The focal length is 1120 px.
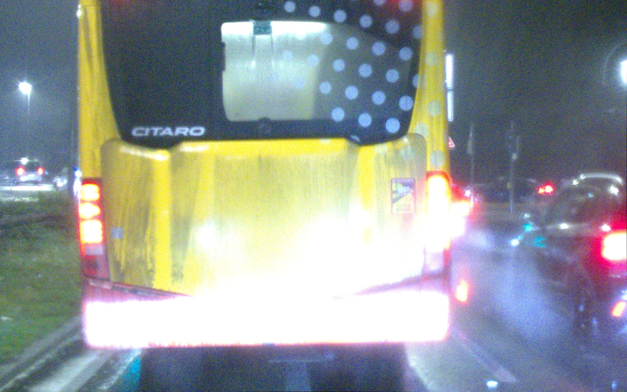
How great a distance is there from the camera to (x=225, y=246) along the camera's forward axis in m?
7.12

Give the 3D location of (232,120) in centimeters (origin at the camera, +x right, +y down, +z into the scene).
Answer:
(-50, -45, 712)

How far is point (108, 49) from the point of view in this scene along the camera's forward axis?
7115 millimetres

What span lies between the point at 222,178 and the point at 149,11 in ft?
3.77

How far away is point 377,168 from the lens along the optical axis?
7.16m

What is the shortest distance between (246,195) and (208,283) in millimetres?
610

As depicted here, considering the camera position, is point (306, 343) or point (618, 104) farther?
point (618, 104)

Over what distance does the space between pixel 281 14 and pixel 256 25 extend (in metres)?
0.17

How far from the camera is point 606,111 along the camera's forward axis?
36.7 ft

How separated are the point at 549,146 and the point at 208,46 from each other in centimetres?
502

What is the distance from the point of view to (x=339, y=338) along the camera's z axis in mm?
7141

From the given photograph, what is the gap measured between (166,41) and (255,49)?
57cm

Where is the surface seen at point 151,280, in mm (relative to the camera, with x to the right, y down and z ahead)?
(-1022, 559, 7140)

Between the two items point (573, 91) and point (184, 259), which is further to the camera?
point (573, 91)

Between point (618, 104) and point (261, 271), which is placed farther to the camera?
point (618, 104)

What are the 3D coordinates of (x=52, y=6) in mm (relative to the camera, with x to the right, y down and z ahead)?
(-1635, -1168, 7074)

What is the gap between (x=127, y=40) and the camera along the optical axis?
23.4 feet

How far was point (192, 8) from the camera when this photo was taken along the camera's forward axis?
7102 mm

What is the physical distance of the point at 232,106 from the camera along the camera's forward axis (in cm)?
714

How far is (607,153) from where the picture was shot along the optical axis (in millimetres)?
10633

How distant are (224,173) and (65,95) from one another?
3.73ft
